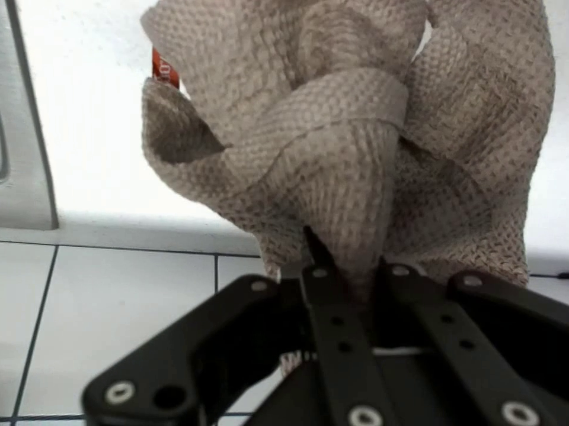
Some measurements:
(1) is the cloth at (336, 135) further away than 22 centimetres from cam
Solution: No
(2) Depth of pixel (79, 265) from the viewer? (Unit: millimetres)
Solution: 515 millimetres
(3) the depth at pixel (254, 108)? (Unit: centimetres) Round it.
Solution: 14 centimetres
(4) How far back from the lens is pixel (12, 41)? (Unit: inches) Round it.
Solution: 12 inches
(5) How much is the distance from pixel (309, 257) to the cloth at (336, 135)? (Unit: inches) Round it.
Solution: 2 inches
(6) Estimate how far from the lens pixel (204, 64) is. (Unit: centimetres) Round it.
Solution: 14 centimetres
